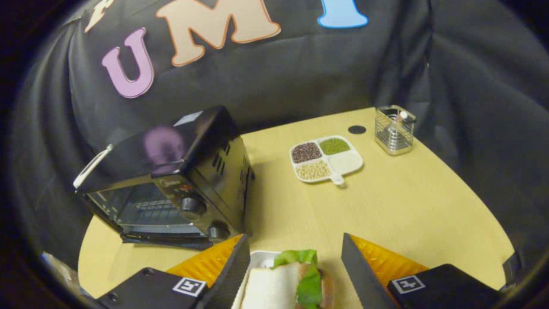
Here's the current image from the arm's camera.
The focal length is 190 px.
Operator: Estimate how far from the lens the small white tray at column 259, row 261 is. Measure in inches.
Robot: roughly 9.5 in
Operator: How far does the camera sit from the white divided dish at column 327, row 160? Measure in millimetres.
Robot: roughly 431 mm
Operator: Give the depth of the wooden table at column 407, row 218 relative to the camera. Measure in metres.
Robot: roughly 0.262 m
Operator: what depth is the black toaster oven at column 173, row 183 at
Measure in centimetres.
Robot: roughly 20.1 cm
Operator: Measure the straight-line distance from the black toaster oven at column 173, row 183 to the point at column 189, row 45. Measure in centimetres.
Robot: roughly 58.8 cm
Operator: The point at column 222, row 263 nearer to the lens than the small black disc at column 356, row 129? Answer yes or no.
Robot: yes
